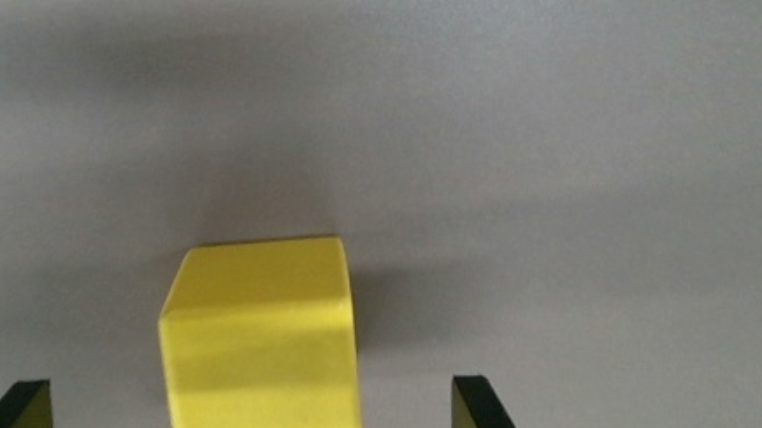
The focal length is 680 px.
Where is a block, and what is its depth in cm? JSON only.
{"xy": [255, 316], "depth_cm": 17.0}
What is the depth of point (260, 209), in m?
0.21
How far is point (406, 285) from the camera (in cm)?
21.7
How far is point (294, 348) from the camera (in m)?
0.17
